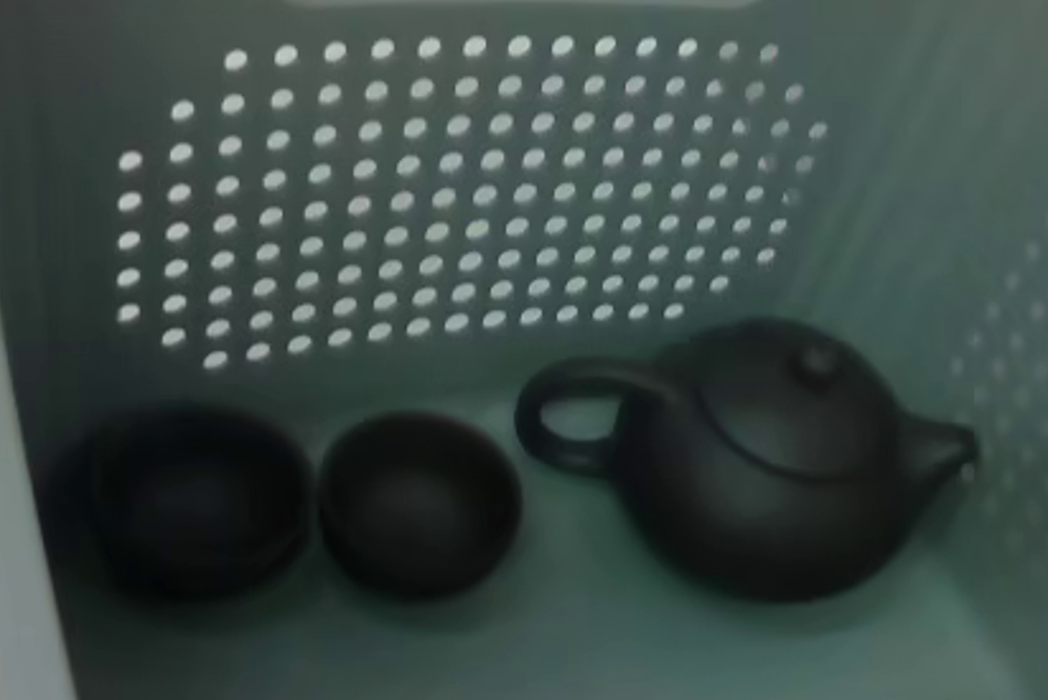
Can you tell how far the dark teapot at (769, 464) is from the camera? Answer in centimetres.
=> 37.0 cm
Would the dark teapot at (769, 464) go between two walls 10 cm apart? (Y/N)
=> Y
